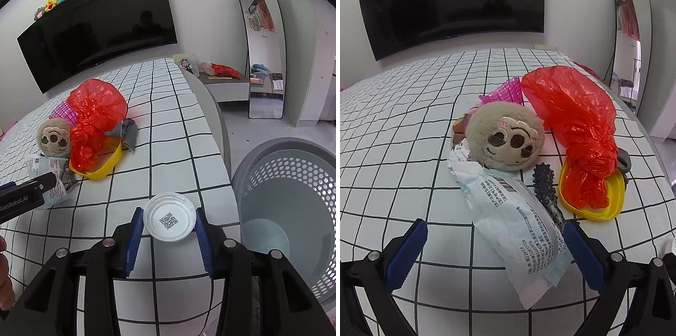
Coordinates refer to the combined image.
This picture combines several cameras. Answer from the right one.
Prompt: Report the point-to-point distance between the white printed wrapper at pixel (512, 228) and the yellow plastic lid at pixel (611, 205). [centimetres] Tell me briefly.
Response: Just about 10.9 centimetres.

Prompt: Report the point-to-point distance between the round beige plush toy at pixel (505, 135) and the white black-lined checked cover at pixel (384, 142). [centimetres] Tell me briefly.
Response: Just about 20.6 centimetres.

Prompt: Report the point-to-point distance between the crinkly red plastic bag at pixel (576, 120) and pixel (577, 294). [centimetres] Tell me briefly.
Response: Just about 15.2 centimetres.

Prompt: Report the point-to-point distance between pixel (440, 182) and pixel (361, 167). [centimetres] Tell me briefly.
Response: Just about 14.9 centimetres.

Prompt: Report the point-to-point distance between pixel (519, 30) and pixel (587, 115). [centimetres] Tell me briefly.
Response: Just about 126.4 centimetres.

